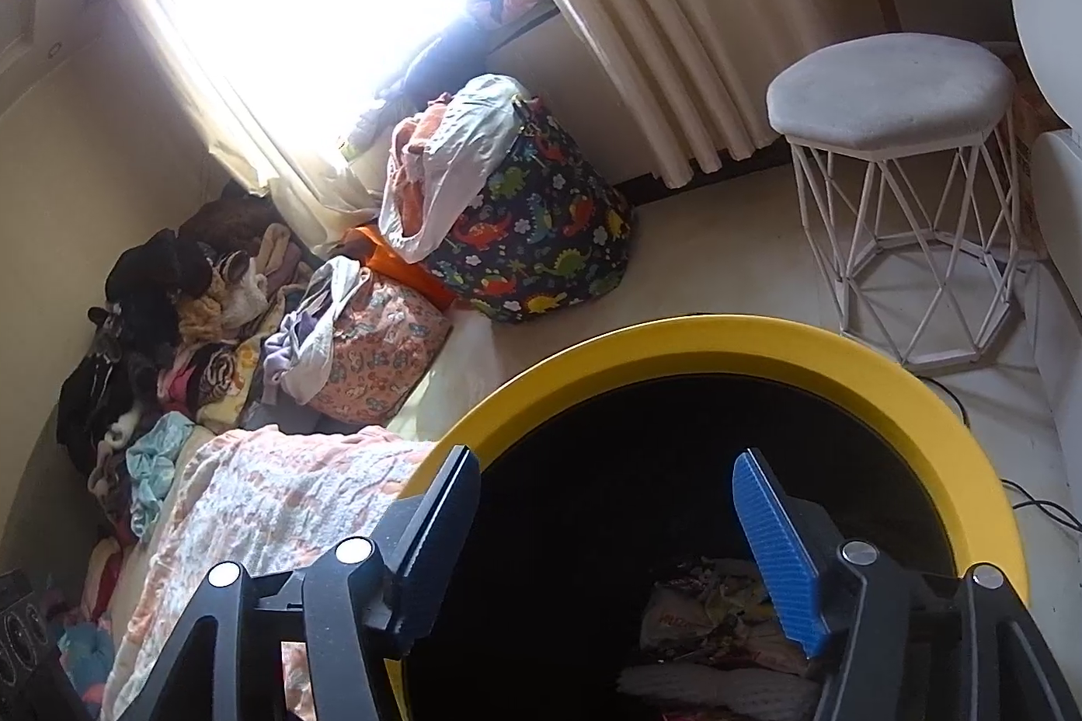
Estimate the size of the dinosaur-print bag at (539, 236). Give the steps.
Actual size: about 50.2 cm
Edge pixels: (492, 318), (585, 159)
Size in the image = sqrt((585 - 492)^2 + (318 - 159)^2) = 184 px
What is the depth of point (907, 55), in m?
0.465
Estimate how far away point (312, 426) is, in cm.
142.4
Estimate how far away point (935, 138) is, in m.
0.384
